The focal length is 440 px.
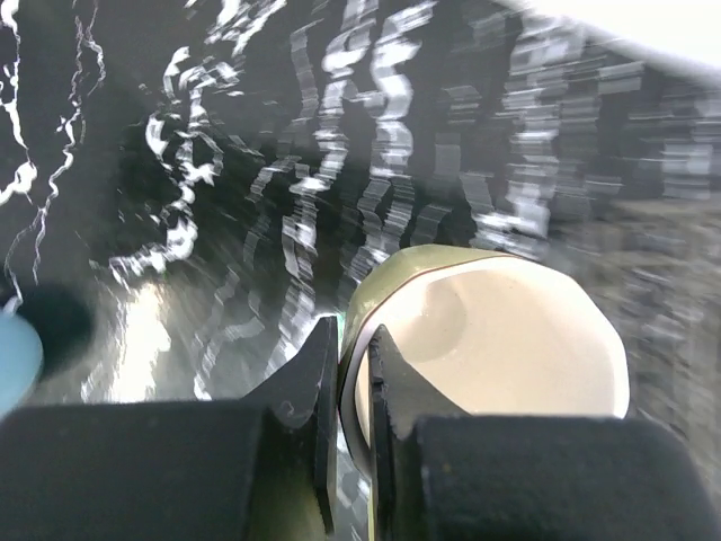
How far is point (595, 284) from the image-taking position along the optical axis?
16.29 inches

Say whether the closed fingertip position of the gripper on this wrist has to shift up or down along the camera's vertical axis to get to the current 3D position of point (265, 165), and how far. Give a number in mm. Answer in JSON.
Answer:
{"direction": "up", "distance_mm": 103}

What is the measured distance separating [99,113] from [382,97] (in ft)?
0.683

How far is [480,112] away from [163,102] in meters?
0.253

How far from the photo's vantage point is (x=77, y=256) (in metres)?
0.304

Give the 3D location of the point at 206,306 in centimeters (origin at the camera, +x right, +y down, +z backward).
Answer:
(-11.6, 2.3, -32.8)

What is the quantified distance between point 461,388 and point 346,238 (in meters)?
0.193

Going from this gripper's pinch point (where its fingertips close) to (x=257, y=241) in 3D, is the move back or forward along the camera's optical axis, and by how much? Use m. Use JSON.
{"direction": "forward", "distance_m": 0.186}

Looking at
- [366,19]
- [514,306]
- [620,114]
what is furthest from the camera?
[620,114]

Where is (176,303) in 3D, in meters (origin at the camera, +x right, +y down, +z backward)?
(-0.137, 0.021, -0.323)

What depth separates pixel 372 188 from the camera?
0.356 m

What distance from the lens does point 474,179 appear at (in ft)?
1.242

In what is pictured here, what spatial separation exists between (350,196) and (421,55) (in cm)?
13.3

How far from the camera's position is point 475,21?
0.371 meters

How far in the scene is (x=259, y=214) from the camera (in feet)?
1.098

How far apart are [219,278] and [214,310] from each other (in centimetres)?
2.4

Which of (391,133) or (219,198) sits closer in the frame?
(219,198)

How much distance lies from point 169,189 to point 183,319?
0.095 metres

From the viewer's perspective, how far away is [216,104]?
12.70 inches

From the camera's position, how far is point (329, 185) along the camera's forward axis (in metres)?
0.347

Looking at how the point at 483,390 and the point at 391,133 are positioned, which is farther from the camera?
the point at 391,133

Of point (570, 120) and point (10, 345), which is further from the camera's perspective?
point (570, 120)

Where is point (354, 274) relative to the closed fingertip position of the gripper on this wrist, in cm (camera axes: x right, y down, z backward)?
(-0.4, -1.9, -20.7)

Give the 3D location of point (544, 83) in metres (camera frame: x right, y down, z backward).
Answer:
(0.164, -0.171, -0.391)

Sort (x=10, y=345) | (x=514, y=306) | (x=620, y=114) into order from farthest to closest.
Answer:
(x=620, y=114)
(x=10, y=345)
(x=514, y=306)

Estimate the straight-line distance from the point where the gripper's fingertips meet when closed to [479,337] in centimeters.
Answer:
6.4

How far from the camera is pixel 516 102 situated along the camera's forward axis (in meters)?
0.385
